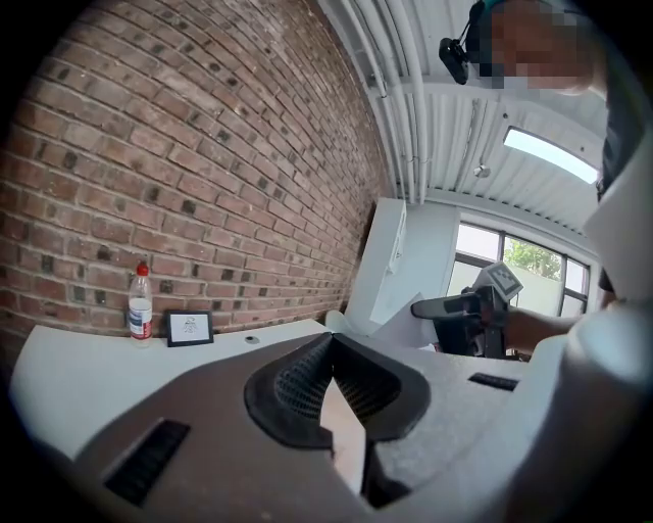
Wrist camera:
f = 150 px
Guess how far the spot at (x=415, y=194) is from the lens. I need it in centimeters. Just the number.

219.5

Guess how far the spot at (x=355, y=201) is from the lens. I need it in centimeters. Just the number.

117.9

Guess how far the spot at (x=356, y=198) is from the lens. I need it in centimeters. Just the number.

118.4

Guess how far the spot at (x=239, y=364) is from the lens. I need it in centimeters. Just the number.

6.1

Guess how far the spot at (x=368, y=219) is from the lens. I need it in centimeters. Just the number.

152.2

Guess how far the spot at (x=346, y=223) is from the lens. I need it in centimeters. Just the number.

114.1

